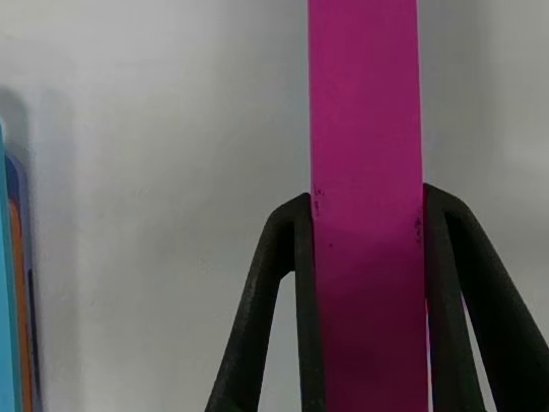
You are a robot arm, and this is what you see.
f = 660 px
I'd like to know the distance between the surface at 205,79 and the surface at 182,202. approximately 27 mm
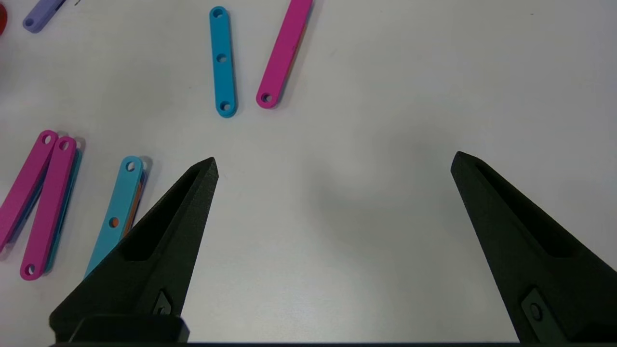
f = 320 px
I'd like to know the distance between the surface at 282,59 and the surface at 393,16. approximately 112 mm
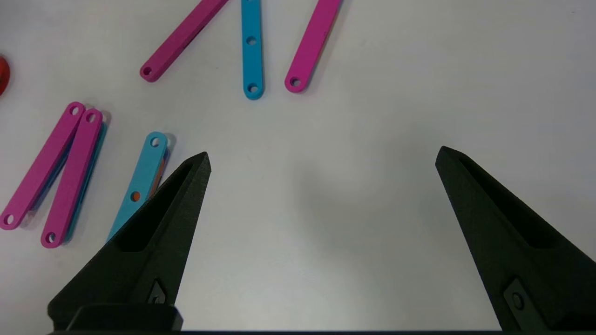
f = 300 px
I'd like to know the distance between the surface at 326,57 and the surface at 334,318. approximately 222 mm
